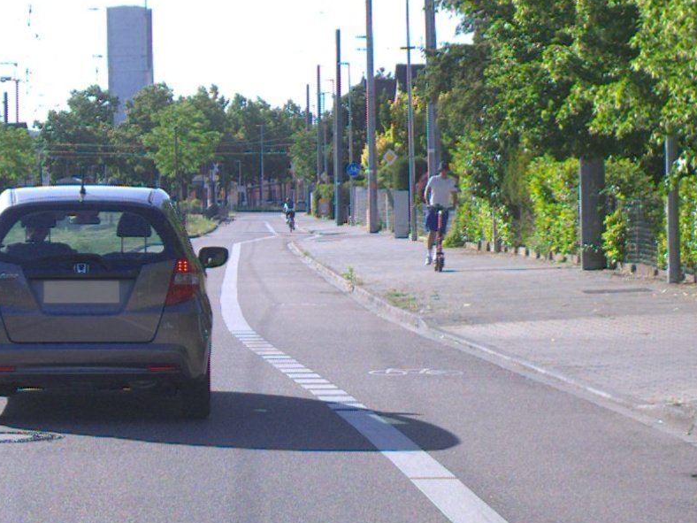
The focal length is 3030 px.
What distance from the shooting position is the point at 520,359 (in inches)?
1064

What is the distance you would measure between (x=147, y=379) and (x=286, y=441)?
960 millimetres

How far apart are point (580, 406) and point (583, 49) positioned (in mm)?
18431

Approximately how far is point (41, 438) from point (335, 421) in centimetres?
233

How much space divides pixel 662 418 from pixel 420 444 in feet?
9.56

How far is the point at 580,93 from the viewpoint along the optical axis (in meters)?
45.3

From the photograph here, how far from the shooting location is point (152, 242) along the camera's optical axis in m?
20.1

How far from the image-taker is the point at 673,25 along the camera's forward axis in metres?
30.8

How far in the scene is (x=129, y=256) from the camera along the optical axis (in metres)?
18.5

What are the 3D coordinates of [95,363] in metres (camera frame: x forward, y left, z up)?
(18.45, 1.55, -0.62)

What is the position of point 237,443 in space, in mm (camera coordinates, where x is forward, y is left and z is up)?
(17845, 652, -1066)

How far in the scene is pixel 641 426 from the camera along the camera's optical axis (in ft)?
63.9

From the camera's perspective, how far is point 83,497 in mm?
14659

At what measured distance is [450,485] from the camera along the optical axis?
613 inches

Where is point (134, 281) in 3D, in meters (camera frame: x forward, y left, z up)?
(18.36, 1.29, -0.12)

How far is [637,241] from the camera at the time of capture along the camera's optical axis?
4931 centimetres
